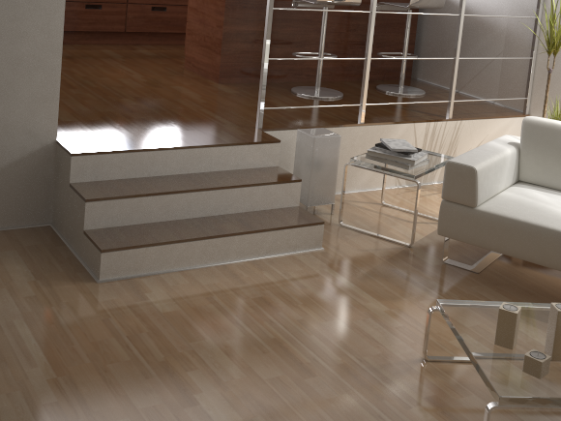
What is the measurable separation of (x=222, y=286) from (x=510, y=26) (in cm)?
343

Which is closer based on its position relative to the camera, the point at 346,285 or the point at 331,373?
the point at 331,373

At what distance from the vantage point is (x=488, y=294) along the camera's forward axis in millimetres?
4220

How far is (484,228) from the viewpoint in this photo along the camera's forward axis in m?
4.22

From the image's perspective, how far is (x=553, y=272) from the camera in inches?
180

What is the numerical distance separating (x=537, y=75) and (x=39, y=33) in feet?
11.9

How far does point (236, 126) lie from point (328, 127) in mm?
607

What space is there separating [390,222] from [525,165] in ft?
2.85

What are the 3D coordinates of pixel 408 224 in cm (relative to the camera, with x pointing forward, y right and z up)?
(507, 75, -7)

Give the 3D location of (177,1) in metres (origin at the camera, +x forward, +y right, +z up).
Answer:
(7.63, -0.96, 1.90)

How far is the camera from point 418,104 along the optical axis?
6191 millimetres

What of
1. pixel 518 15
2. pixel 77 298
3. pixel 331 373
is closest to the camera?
pixel 331 373

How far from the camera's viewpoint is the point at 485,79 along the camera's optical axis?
21.4 feet

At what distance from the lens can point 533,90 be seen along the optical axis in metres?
6.14

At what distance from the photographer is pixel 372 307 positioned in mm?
3976

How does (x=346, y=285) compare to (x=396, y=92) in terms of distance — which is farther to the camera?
(x=396, y=92)

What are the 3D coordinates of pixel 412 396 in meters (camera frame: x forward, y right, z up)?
(3.30, 0.48, -0.66)

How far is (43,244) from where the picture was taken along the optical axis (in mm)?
4300

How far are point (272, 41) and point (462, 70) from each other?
1591mm

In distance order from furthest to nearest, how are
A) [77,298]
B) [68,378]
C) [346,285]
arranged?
[346,285], [77,298], [68,378]

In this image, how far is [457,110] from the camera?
6.09 metres

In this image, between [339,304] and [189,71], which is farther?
[189,71]

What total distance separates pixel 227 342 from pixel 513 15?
383cm
